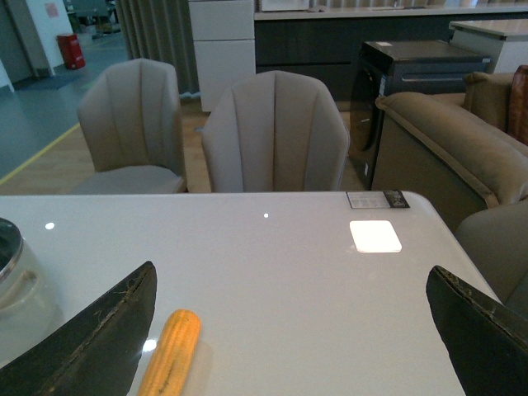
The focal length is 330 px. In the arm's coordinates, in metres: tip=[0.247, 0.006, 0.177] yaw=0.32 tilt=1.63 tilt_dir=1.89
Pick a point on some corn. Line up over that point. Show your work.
Corn: pixel (169, 355)
Where the gripper would land: below the picture
Error right in the picture ≈ -0.133 m
Error up in the picture ≈ 0.194 m
Picture right, in the arm's axes = (cos(yaw), sin(yaw)) = (cos(0.32), sin(0.32)) = (0.949, 0.315)
Picture up, in the arm's axes = (-sin(yaw), cos(yaw)) = (-0.315, 0.949)
Move = error right × picture right + error up × picture up = -0.133 × (0.949, 0.315) + 0.194 × (-0.315, 0.949) = (-0.187, 0.142) m
New position = tip + move = (0.247, 0.006) + (-0.187, 0.142) = (0.060, 0.148) m
Length of the move = √((-0.187)² + 0.142²) = 0.235 m
Lined up before the move (within 0.02 m)? 0.235 ≥ 0.02, so no
